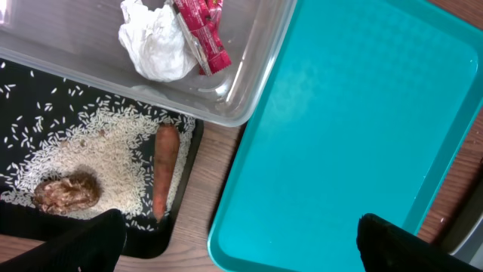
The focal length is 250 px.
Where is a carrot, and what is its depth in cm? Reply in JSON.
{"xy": [167, 147], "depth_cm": 27.5}
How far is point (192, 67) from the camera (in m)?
0.266
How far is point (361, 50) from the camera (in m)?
0.313
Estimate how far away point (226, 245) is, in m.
0.340
